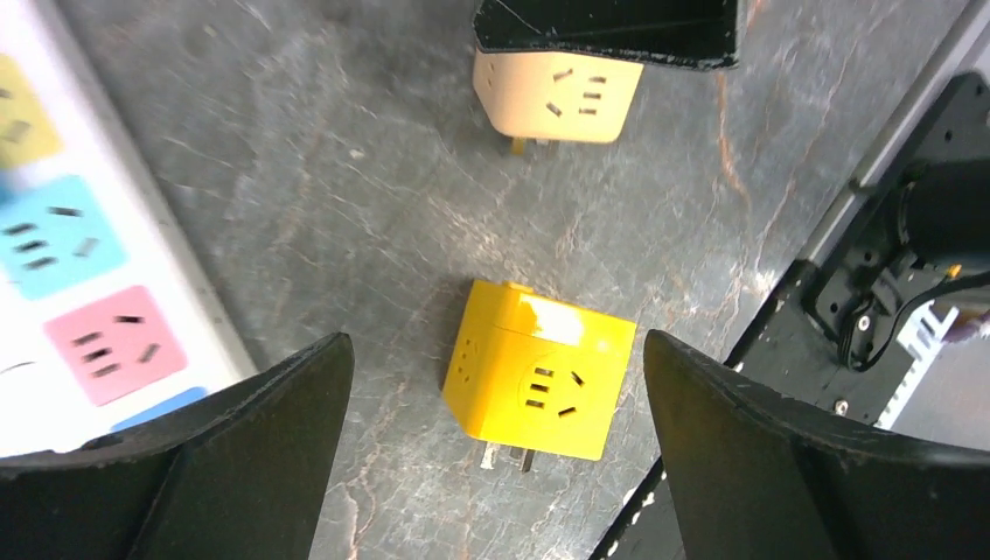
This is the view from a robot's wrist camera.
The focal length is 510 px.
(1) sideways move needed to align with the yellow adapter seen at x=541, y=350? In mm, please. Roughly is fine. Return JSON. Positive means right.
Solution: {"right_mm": 16}
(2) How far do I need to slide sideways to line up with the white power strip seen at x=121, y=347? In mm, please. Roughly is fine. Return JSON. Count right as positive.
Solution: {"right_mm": -133}
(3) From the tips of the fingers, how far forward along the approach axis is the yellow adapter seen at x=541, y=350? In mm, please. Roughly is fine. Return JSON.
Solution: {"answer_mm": 21}
